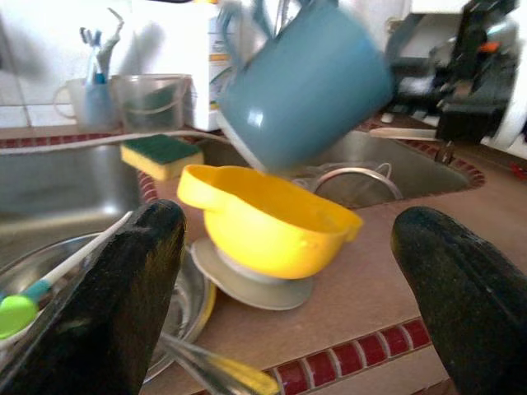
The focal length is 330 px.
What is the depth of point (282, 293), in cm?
23.4
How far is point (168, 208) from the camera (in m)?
0.093
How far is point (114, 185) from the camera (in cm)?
55.0
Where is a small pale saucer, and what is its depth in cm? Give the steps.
Pixel: (248, 284)
Edge pixels: (192, 258), (306, 301)
Size in the image = √((306 − 192)² + (301 − 258)²) = 122 px
Real size ≈ 8.8 cm
Distance from the camera = focal length × real size ÷ size in the image = 330 × 8.8 ÷ 122 = 23.8 cm
